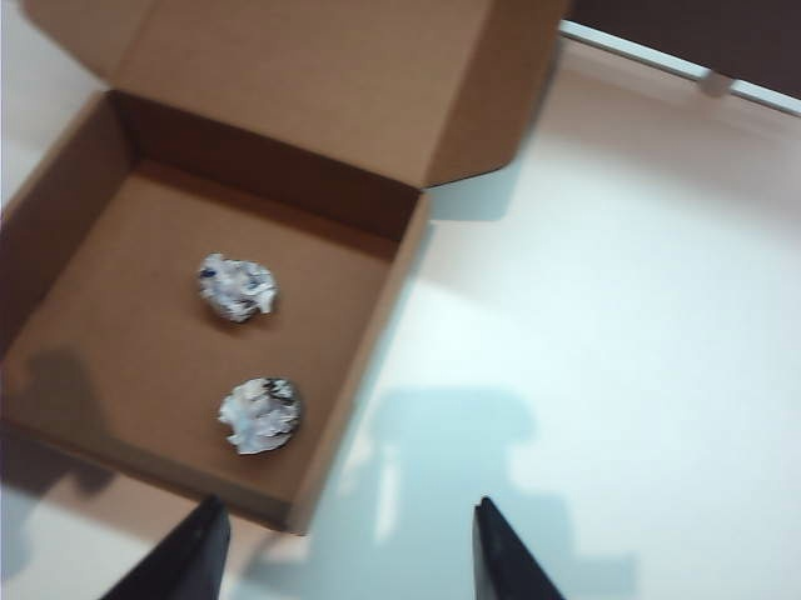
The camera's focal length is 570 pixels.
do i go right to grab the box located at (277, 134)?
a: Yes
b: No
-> b
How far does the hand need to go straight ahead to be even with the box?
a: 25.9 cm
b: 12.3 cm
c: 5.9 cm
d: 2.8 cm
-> a
